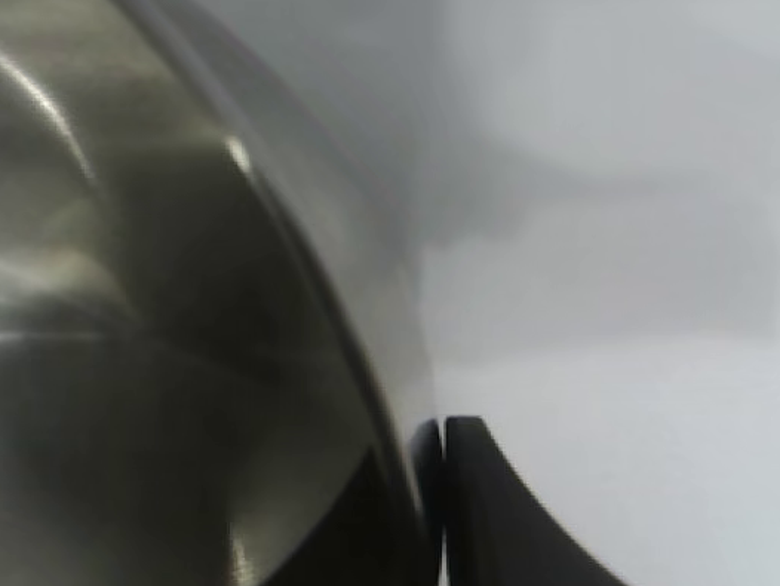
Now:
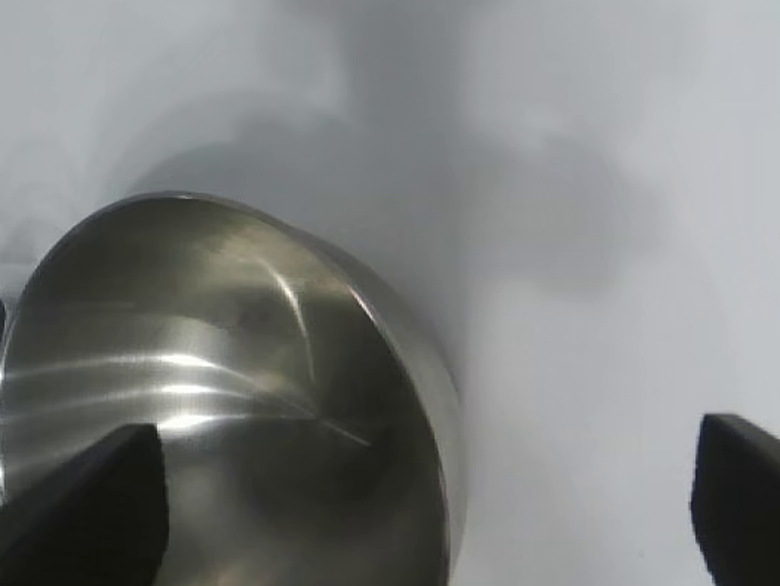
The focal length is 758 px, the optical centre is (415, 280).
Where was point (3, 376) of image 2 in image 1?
out of view
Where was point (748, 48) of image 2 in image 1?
out of view
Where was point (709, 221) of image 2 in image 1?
[645, 57]
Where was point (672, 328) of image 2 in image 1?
[577, 232]
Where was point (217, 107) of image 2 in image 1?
out of view
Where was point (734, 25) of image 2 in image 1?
out of view
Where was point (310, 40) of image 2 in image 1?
out of view
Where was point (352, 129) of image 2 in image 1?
out of view
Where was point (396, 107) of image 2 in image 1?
out of view
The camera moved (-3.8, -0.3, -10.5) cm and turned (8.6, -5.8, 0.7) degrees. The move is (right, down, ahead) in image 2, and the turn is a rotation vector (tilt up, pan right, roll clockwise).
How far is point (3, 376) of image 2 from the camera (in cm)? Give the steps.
In image 1: out of view, so can't triangulate
Depth: about 28.7 cm
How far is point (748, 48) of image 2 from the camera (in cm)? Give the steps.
In image 1: out of view, so can't triangulate
Depth: about 26.3 cm
